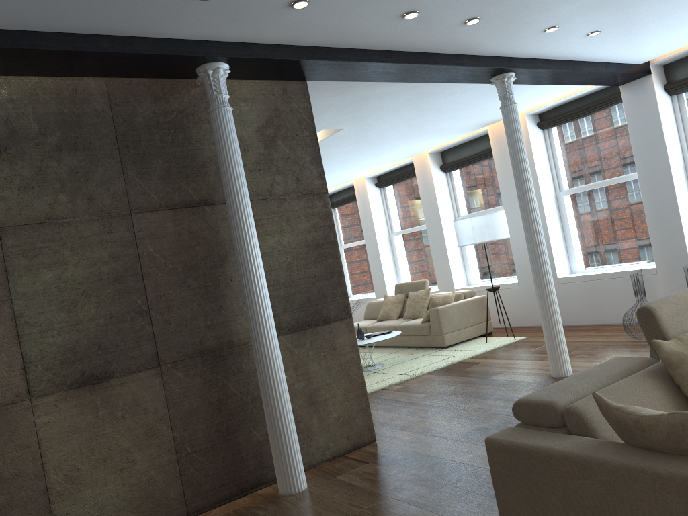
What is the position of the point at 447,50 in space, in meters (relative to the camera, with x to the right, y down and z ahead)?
(0.85, -1.72, 4.94)

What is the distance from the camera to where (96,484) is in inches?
140

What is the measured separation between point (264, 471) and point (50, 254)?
2.02 metres

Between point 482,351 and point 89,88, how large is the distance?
5.49 meters

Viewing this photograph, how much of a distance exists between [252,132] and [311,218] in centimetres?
78

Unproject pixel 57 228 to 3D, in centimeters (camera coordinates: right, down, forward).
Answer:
(-174, -18, 361)

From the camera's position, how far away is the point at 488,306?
345 inches

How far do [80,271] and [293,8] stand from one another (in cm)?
206

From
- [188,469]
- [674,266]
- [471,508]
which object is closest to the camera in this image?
[471,508]

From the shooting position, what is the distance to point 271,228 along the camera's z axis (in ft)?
14.4

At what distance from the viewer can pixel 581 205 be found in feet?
26.8

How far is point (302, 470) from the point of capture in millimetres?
3987

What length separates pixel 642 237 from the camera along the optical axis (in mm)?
7533

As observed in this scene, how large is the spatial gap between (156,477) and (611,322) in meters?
6.12

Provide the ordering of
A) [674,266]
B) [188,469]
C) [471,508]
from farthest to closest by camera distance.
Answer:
[674,266], [188,469], [471,508]

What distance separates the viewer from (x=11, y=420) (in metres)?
3.36

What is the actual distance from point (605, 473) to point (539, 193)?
6721mm

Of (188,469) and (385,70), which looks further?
(385,70)

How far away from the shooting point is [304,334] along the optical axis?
445 centimetres

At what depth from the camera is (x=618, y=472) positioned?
2001 millimetres

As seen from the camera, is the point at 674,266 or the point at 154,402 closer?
the point at 154,402

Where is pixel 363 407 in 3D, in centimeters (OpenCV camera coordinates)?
(15, 117, 465)
